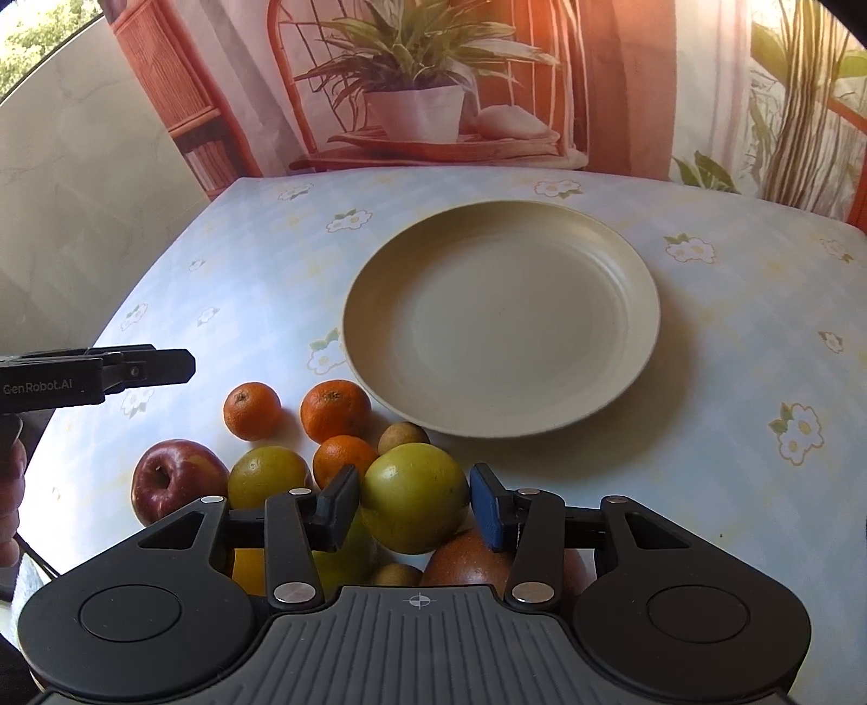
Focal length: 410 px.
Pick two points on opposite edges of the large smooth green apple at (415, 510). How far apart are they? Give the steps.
Real span ≈ 3.9 cm
Edges: (415, 443), (415, 554)
Apparent span = 554 − 443 = 111 px
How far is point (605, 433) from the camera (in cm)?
19.7
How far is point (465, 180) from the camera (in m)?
0.369
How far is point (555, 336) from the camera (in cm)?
23.3
